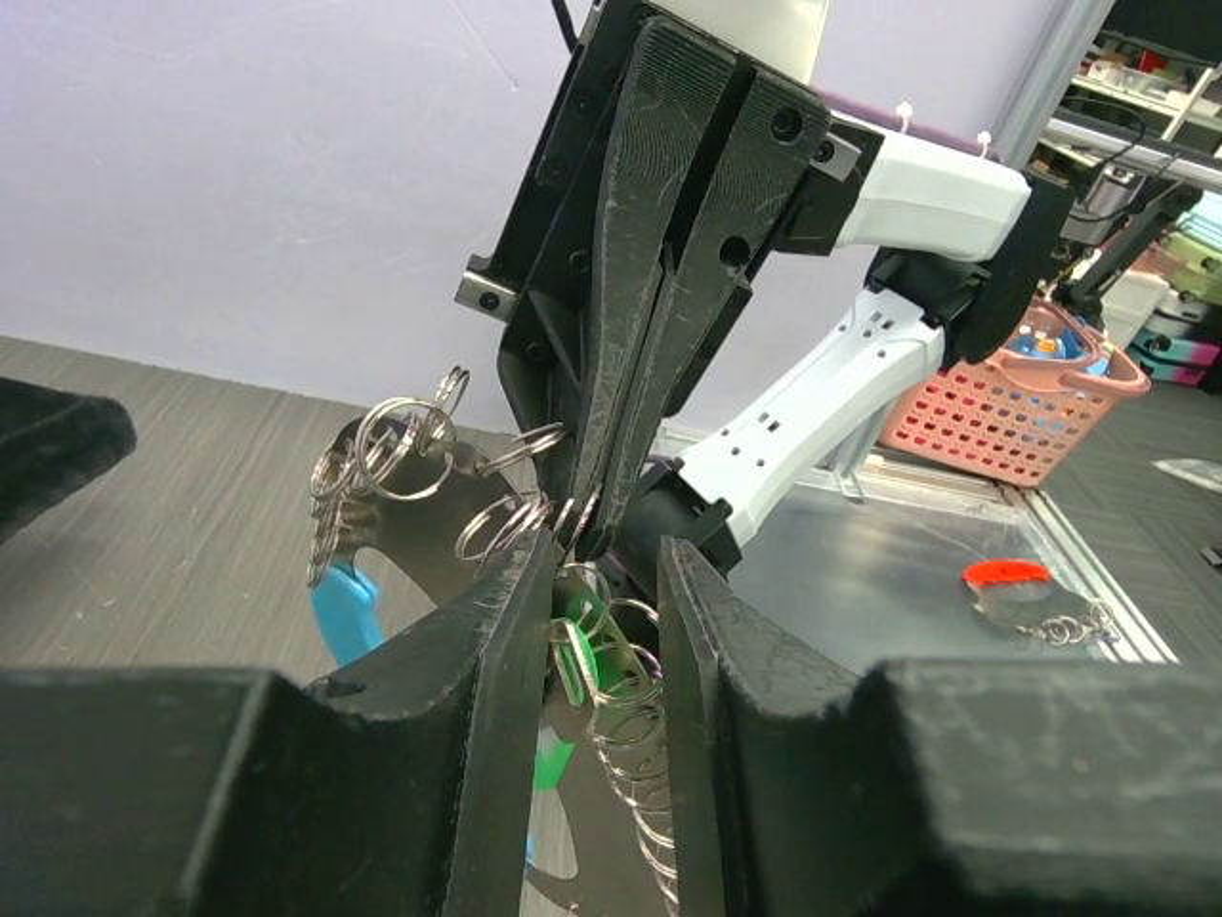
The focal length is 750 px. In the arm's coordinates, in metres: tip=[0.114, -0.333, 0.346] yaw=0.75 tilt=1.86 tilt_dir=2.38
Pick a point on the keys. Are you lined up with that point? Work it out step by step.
Keys: at (569, 660)
Going straight down, the gripper lands at: (582, 610)
Offset right in the picture ~ -0.001 m
Offset up in the picture ~ -0.004 m
Picture right, in the arm's axes = (cos(yaw), sin(yaw)) = (cos(0.75), sin(0.75)) = (0.732, 0.682)
Picture up, in the arm's axes = (-sin(yaw), cos(yaw)) = (-0.682, 0.732)
Move = offset right * picture right + offset up * picture up = -0.001 * (0.732, 0.682) + (-0.004) * (-0.682, 0.732) = (0.002, -0.004) m
Goal = tip + move = (0.114, -0.333) + (0.002, -0.004) = (0.116, -0.337) m
Distance to move = sqrt(0.002**2 + (-0.004)**2) = 0.004 m
Lined up (within 0.02 m)? 0.004 < 0.02, so yes
